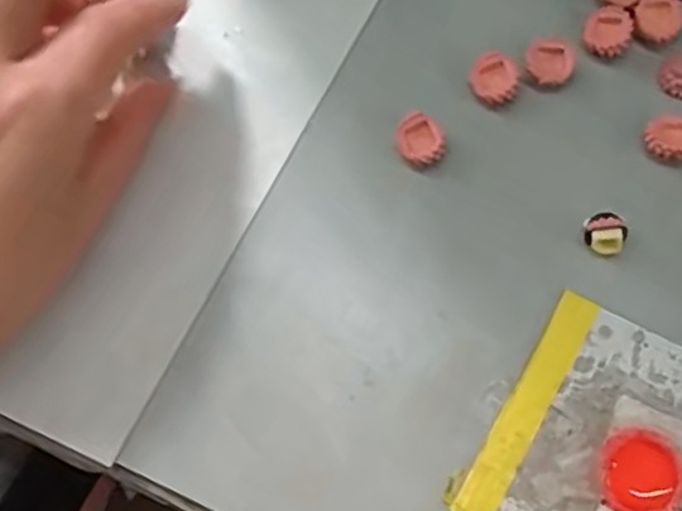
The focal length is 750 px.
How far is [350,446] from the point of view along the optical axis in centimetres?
27.4

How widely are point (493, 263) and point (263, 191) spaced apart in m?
0.095

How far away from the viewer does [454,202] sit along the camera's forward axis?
0.296m

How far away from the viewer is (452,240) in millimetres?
292

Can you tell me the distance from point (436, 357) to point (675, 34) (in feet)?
0.543

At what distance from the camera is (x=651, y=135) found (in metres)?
0.282

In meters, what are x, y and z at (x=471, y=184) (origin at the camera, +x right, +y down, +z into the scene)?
(0.053, -0.028, 0.297)

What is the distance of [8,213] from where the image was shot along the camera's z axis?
260 mm

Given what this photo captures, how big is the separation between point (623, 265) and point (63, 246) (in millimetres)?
203

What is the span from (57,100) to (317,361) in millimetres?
122

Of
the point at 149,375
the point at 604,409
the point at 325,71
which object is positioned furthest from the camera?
the point at 325,71

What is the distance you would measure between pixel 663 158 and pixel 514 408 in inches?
4.56

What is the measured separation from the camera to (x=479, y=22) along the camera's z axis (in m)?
0.313

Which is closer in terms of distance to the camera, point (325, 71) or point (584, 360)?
point (584, 360)

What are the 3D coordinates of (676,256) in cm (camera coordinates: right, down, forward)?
(12.9, 0.0, 27.2)

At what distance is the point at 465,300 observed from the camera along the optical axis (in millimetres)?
283

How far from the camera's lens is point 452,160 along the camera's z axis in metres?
0.300

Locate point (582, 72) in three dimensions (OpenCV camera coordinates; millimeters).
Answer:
(100, -76, 300)

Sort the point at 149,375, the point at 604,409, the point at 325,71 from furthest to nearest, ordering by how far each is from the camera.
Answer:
the point at 325,71
the point at 149,375
the point at 604,409

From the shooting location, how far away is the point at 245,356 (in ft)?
0.944

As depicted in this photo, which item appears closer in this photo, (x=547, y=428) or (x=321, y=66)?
(x=547, y=428)

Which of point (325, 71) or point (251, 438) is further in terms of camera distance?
point (325, 71)

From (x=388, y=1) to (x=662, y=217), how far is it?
0.483 feet
